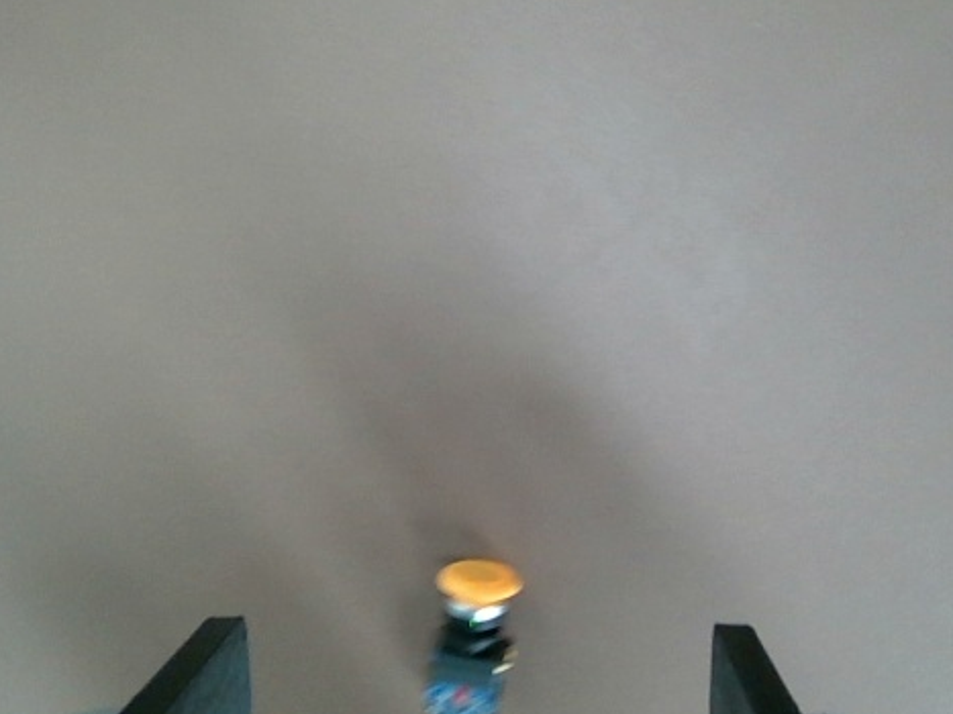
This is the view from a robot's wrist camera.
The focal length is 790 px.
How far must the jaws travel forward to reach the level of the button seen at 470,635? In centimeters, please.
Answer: The remaining forward travel before the fingers are even with the button seen at 470,635 is 21.5 centimeters.
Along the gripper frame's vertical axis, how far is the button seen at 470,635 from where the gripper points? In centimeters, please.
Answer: The gripper's vertical error to the button seen at 470,635, expressed in its own frame, is 10.4 centimeters down.
